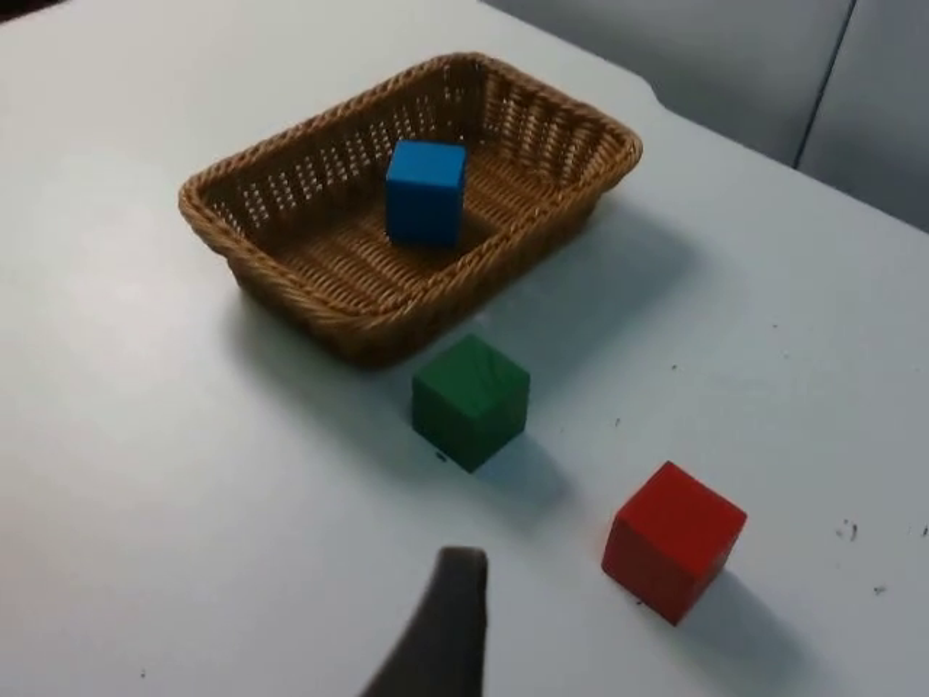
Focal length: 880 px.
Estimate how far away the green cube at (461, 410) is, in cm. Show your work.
Physical span ≈ 6.9 cm
Endpoints: (434, 445), (505, 357)
Apparent span = sqrt((505 - 434)^2 + (445 - 357)^2) = 113 px
Distance from the camera = focal length * physical span / apparent span = 880 * 6.9 / 113 = 53.7 cm
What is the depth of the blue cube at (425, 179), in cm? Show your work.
Physical span ≈ 7.2 cm
Endpoints: (420, 244), (428, 142)
Apparent span = sqrt((428 - 420)^2 + (244 - 142)^2) = 102 px
Distance from the camera = focal length * physical span / apparent span = 880 * 7.2 / 102 = 62.1 cm
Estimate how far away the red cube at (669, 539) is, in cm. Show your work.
Physical span ≈ 6.9 cm
Endpoints: (630, 592), (708, 489)
Apparent span = sqrt((708 - 630)^2 + (592 - 489)^2) = 129 px
Distance from the camera = focal length * physical span / apparent span = 880 * 6.9 / 129 = 47.1 cm
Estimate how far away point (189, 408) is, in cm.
55.0
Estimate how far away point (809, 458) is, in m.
0.547
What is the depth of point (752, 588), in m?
0.483
